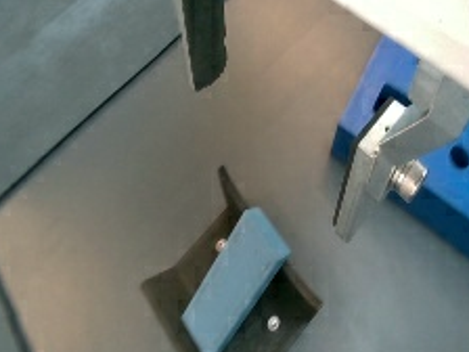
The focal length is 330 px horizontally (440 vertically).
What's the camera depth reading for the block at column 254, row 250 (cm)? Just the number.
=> 25.3
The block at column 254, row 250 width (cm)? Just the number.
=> 4.4
